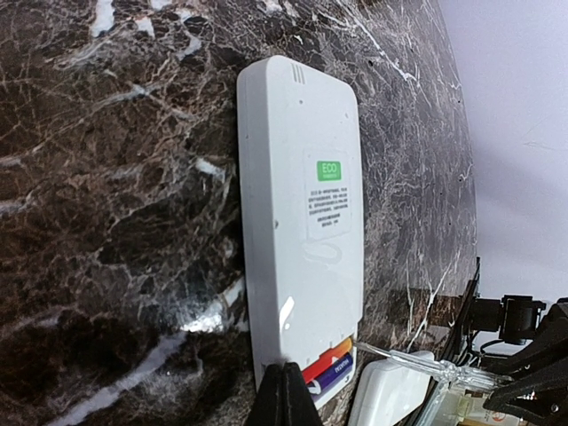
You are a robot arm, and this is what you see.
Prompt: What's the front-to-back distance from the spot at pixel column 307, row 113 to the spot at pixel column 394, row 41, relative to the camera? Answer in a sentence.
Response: The additional distance from the camera to the spot at pixel column 394, row 41, beyond the spot at pixel column 307, row 113, is 12.9 centimeters.

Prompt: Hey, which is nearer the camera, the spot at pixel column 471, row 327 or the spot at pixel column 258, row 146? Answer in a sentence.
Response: Weighing the spot at pixel column 471, row 327 against the spot at pixel column 258, row 146 for camera distance, the nearer is the spot at pixel column 258, row 146.

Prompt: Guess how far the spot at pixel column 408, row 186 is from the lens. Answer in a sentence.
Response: From the viewpoint of this photo, the spot at pixel column 408, row 186 is 22.0 centimeters away.

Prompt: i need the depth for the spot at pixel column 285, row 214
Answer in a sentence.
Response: The spot at pixel column 285, row 214 sits 9.0 centimeters from the camera.

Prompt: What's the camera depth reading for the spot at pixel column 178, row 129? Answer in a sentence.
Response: The distance between the lens and the spot at pixel column 178, row 129 is 8.3 centimeters.

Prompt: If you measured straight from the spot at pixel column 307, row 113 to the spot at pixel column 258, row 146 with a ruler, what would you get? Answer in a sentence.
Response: The distance from the spot at pixel column 307, row 113 to the spot at pixel column 258, row 146 is 2.2 centimeters.

